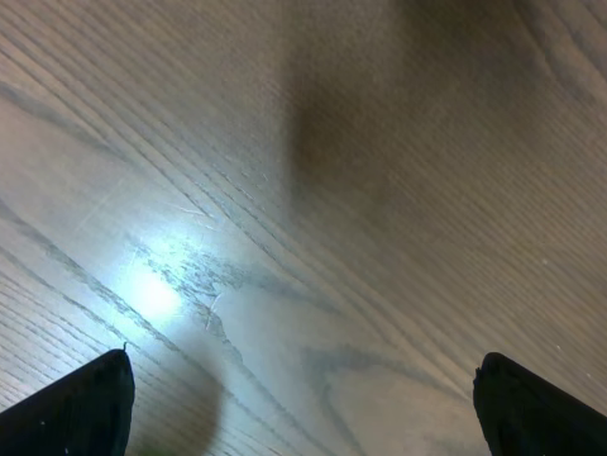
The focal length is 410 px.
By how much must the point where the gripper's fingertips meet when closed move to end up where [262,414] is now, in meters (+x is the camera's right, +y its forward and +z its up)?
(-0.025, 0.160, -0.082)

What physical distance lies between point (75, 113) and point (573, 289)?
1.008ft

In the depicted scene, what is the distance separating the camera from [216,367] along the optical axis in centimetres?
24.7

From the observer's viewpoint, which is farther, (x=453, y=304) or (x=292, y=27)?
(x=453, y=304)

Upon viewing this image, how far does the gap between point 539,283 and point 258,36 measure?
21.8 centimetres

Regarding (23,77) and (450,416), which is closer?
(23,77)

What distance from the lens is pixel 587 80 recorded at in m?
0.23

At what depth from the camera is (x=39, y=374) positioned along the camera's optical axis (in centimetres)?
24.1

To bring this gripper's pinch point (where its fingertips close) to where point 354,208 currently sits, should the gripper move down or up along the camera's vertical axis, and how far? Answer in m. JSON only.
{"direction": "up", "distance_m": 0.045}

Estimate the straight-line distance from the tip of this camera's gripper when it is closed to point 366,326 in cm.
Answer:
16.0

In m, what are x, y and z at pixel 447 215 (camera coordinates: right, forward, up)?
(0.084, 0.239, 0.007)

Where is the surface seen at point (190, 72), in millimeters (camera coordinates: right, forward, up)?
(-60, 216, 82)

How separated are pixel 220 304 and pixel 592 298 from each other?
0.755 feet

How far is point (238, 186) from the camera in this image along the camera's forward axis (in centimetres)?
22.8

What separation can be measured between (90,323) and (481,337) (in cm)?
23.5

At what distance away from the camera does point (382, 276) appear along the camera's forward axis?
243mm

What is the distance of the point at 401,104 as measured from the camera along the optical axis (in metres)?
0.23

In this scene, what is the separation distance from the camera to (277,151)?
226 millimetres

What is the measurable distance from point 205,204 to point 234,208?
0.02 metres

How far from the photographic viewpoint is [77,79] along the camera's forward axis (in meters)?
0.21

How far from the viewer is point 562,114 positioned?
9.15 inches

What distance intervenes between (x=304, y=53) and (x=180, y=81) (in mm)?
67

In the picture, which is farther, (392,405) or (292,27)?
(392,405)

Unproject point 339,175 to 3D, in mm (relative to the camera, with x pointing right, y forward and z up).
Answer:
(20, 231, 29)

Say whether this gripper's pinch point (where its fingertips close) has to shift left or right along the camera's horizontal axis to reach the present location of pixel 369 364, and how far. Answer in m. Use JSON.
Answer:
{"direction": "right", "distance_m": 0.041}
